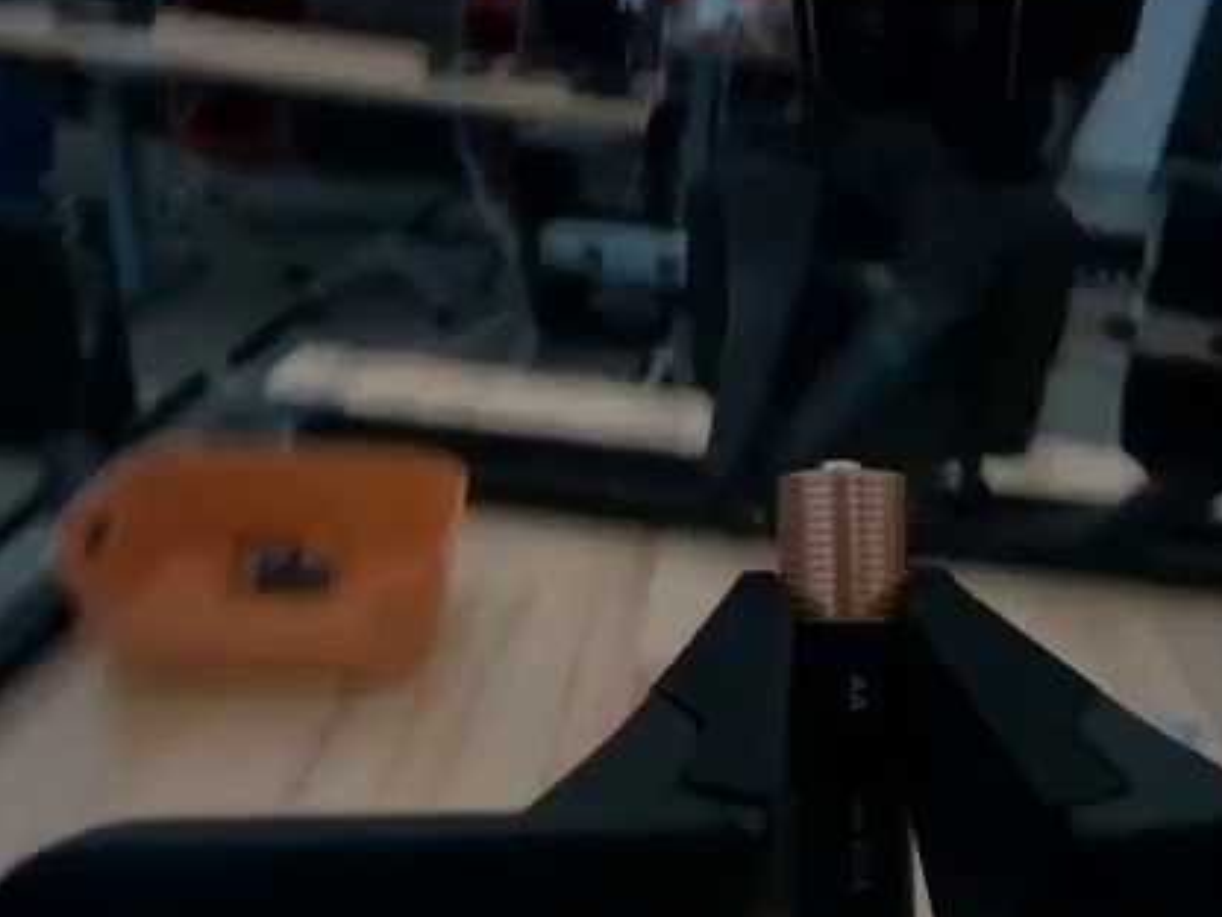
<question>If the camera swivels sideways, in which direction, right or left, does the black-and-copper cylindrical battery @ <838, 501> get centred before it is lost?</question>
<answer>right</answer>
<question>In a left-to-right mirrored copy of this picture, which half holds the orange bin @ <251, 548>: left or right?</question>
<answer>right</answer>
